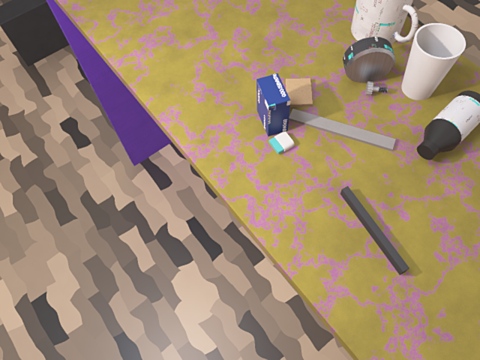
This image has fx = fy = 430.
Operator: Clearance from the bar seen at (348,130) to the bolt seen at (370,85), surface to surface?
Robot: 7 cm
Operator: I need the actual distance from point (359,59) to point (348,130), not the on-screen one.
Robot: 12 cm
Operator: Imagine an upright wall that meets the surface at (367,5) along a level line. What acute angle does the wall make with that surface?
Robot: 1 degree
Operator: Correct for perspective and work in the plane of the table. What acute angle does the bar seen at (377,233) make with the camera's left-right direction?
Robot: 62 degrees
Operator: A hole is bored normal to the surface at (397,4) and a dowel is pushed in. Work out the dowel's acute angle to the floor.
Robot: 1 degree
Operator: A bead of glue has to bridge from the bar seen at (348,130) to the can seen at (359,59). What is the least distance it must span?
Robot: 9 cm
